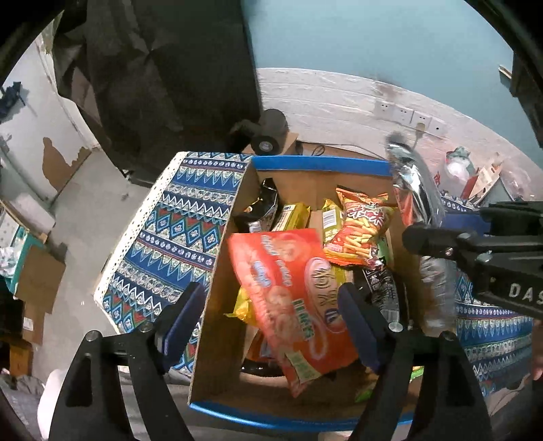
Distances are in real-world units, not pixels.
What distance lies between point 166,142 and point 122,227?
2.027 feet

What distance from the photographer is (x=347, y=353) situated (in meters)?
0.150

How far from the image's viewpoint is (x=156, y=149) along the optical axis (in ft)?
1.870

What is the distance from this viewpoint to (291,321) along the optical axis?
0.500ft

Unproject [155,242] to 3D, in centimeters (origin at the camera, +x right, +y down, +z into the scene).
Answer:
(-21.2, 2.5, 34.5)

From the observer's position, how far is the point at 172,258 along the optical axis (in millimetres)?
327

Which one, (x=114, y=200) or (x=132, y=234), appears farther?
(x=114, y=200)

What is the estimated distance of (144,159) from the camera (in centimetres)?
62.5

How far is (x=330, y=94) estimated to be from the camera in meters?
0.700

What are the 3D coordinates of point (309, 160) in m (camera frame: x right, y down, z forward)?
(0.053, -0.093, 0.269)

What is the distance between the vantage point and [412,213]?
4.41 inches

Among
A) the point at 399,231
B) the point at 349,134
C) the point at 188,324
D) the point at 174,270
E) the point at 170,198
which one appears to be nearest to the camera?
the point at 188,324

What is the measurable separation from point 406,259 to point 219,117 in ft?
2.216

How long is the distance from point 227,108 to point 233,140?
0.476 feet

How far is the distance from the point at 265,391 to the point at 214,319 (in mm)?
125

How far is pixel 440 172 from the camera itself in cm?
61.2

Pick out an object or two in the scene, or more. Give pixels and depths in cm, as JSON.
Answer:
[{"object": "cardboard box", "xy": [217, 299], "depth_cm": 18.0}]

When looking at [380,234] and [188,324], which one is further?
[380,234]
